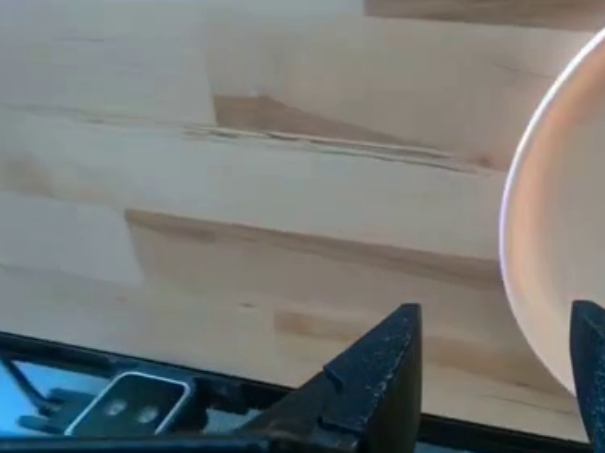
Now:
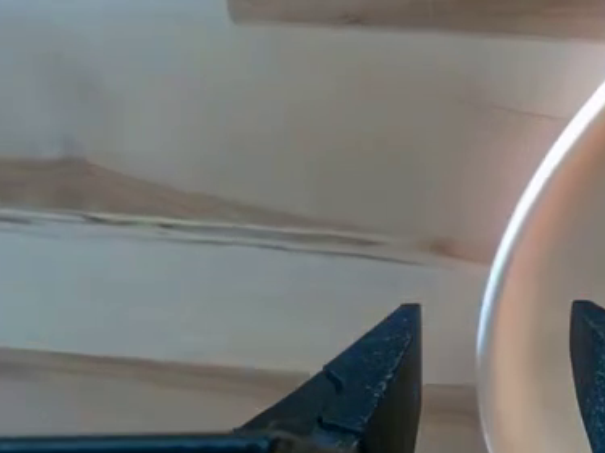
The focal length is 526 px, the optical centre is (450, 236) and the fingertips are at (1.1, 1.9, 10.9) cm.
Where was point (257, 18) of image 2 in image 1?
[381, 15]
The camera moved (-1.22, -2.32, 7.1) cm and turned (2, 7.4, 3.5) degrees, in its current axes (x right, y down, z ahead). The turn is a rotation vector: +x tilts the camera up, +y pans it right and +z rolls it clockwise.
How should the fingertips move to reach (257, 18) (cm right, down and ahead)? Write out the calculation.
In image 1: (381, 15)
Lens distortion: small
Without the rotation = (381, 15) rotated by (-2, -7.4, -3.5) degrees = (299, 37)
Shift in x = 299 - 257 = 42 px
Pixels from centre = 299 - 450 = -151 px
Depth = (focal length · move right - pixels from centre · move ahead) / shift = (526 · (-1.22) - (-151) · 7.1) / 42 = (-641.72 - (-1072.1)) / 42 = 430.38 / 42 = 10.2 cm
Right of the camera = (x - centre x) · depth / focal length = (257 - 450) · 10.2 / 526 = -3.7 cm
Down from the camera = (y - centre y) · depth / focal length = (18 - 236) · 10.2 / 526 = -4.2 cm
Offset = (right, down, depth) - fingertips = (-3.7, -4.2, 10.2) - (1.1, 1.9, 10.9) = (-4.8, -6.1, -0.7) cm
Between the fingers? no
